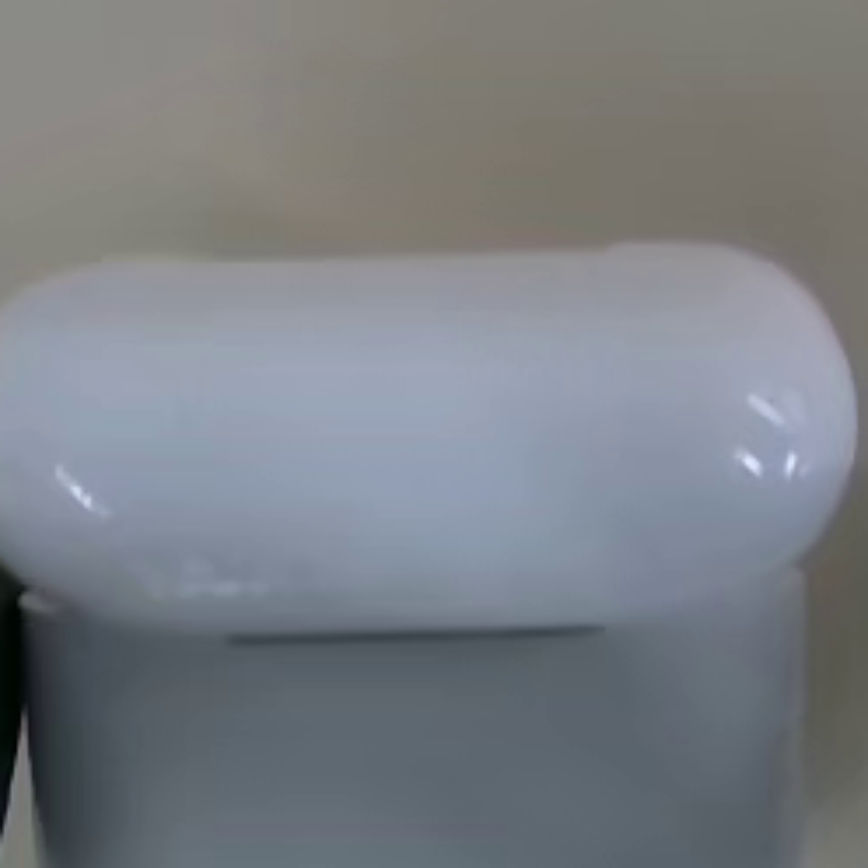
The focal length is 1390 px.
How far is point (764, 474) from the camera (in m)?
0.075
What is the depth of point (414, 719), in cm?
8.0
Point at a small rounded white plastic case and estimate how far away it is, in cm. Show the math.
Pixel: (404, 554)
Opposite edges: (29, 658), (802, 631)
Size in pixels = √((802 − 29)² + (658 − 631)²) = 773 px
Real size ≈ 4.6 cm
Depth = focal length × real size / size in pixels = 1390 × 4.6 / 773 = 8.3 cm
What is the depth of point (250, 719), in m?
0.081
